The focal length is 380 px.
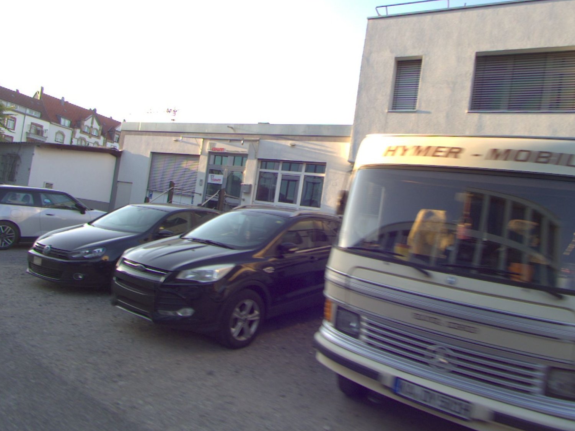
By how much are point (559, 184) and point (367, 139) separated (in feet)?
5.31

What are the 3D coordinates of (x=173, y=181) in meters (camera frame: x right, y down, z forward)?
(-5.00, -1.43, 16.99)

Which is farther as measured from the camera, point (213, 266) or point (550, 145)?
point (213, 266)

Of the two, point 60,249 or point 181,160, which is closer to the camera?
point 60,249

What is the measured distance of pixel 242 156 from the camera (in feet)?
49.9

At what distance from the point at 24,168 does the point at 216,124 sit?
25.5 ft

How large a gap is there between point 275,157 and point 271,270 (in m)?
10.2

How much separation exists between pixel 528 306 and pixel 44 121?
93637 millimetres

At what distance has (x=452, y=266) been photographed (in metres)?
2.72

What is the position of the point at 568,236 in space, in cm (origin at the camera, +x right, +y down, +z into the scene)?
(289, 20, 373)

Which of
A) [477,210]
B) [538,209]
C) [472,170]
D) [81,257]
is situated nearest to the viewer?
[472,170]

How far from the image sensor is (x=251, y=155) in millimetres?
14962

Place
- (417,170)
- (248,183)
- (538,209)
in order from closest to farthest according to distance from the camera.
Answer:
(417,170), (538,209), (248,183)

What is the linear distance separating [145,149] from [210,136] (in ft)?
15.4

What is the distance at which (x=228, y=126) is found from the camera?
50.4 ft

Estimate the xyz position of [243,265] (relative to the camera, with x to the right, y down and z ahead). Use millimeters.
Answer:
(-510, 557, 4378)

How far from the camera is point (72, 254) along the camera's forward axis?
5.85 metres

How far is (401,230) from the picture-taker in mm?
5259

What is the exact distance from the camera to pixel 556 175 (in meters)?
2.55

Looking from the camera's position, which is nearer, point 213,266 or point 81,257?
point 213,266

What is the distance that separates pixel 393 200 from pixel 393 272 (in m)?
2.07

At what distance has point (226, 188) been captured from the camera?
15464mm

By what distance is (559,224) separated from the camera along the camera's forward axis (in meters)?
3.77
